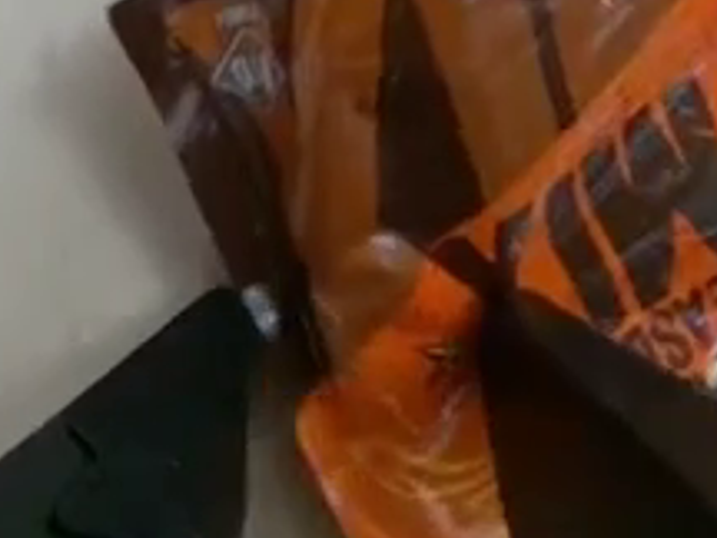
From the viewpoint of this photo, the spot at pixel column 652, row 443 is 7.5 cm away.
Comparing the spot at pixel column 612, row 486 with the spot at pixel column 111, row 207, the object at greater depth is the spot at pixel column 111, row 207.
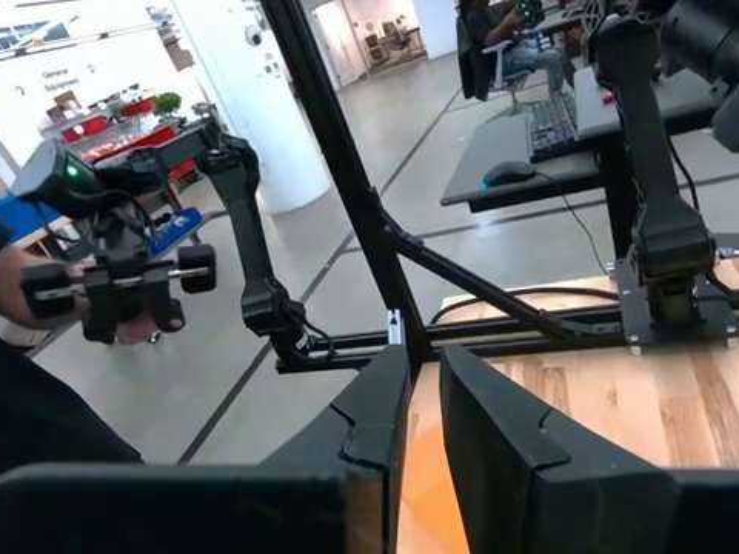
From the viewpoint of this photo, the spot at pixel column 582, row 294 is 79.5 cm away.
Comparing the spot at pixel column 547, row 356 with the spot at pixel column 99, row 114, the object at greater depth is the spot at pixel column 99, row 114.
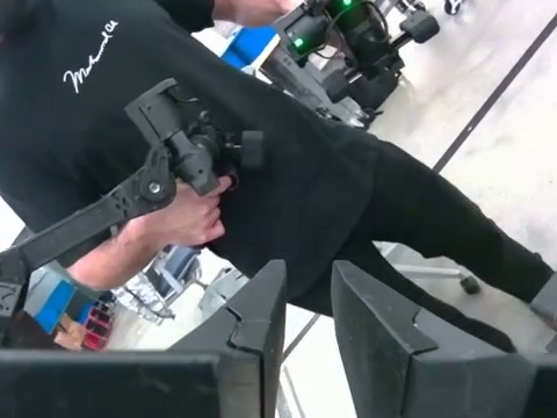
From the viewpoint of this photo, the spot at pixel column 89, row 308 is 471.1 cm away.
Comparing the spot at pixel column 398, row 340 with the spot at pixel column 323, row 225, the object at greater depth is the spot at pixel column 323, row 225.
